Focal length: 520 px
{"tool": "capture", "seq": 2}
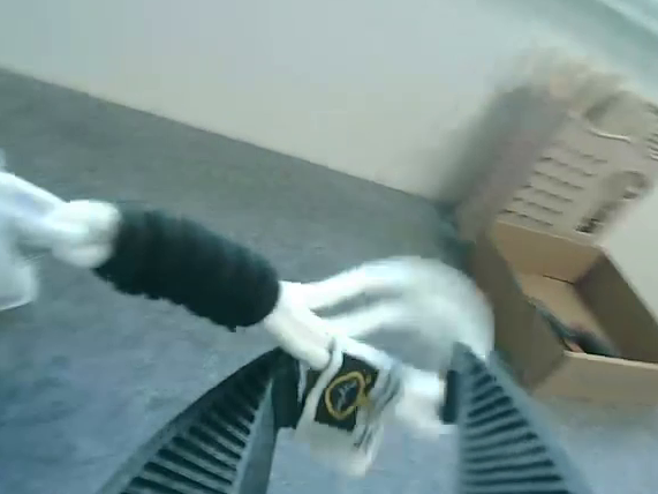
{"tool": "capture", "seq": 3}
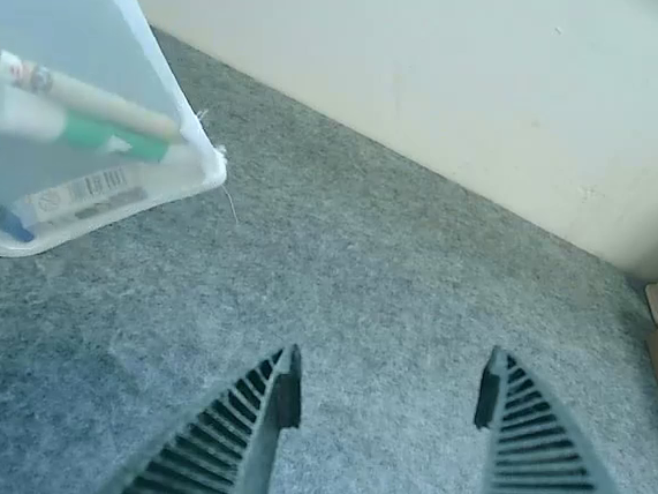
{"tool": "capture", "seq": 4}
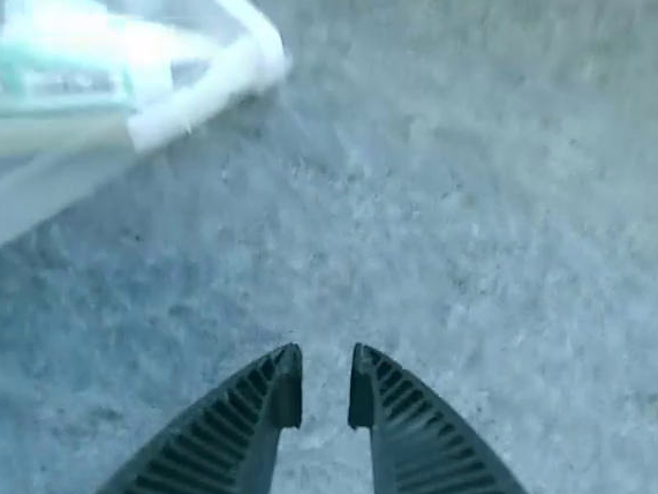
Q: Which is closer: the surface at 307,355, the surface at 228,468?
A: the surface at 228,468
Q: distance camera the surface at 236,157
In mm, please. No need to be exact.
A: ~182 millimetres
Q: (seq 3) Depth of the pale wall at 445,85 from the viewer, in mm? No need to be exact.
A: ~477 millimetres
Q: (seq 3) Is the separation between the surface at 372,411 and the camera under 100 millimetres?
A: no
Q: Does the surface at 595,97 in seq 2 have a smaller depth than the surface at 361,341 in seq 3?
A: no
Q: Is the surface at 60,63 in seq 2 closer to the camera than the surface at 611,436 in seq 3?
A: no
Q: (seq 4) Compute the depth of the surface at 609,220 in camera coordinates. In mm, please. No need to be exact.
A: ~216 millimetres
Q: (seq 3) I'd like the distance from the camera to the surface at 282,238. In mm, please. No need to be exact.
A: ~354 millimetres
